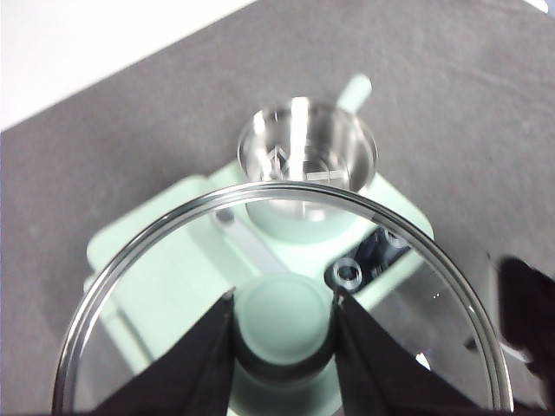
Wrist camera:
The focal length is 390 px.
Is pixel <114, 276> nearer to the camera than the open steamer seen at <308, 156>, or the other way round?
Pixel <114, 276>

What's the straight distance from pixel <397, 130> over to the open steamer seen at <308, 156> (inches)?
Approx. 8.4 inches

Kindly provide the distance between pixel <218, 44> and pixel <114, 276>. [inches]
Approx. 25.7 inches

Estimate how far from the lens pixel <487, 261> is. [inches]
Approx. 20.9 inches

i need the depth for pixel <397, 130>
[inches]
Approx. 24.9 inches

